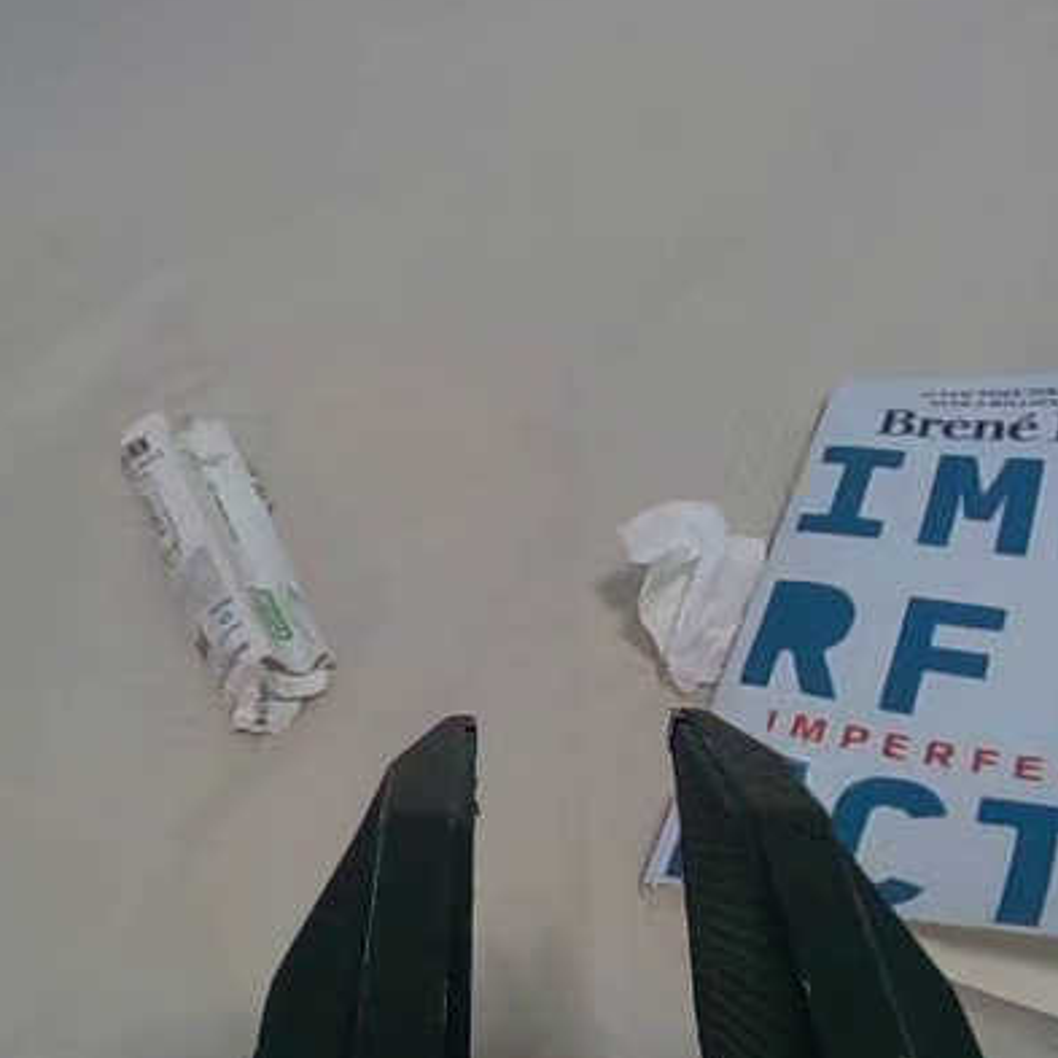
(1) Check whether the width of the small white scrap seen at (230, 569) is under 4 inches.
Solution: yes
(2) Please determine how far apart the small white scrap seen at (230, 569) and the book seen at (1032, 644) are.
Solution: 9.2 inches
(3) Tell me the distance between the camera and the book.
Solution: 10.7 inches
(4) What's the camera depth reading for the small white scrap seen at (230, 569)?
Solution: 13.9 inches
